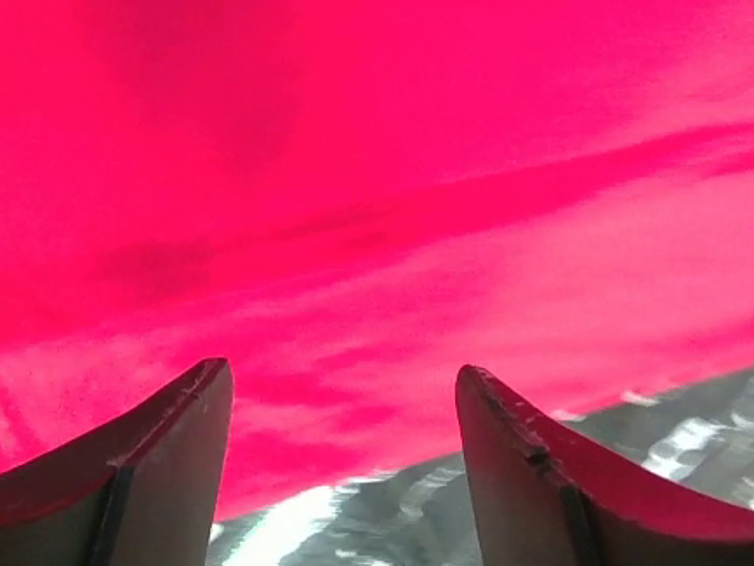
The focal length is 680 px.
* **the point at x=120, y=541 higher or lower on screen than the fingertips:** lower
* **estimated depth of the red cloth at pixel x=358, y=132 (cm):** 16.1
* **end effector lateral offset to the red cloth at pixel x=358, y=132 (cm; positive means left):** -0.3
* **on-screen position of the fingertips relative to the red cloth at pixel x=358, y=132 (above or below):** below
